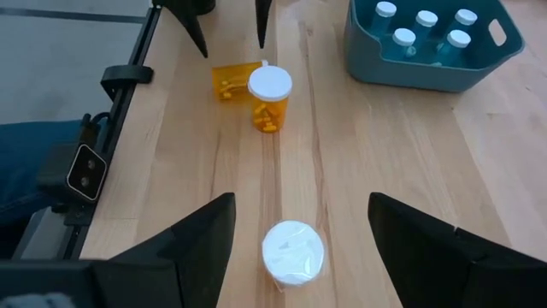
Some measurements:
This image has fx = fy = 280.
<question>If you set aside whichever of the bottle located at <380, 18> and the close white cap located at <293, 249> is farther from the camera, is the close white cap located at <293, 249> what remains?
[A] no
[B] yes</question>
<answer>B</answer>
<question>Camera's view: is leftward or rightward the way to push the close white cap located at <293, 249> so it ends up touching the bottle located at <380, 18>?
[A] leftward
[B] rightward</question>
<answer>B</answer>
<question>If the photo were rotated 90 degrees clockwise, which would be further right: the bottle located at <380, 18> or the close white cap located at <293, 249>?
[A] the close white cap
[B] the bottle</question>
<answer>B</answer>
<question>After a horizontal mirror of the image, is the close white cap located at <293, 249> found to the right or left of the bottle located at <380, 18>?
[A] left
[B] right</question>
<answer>B</answer>
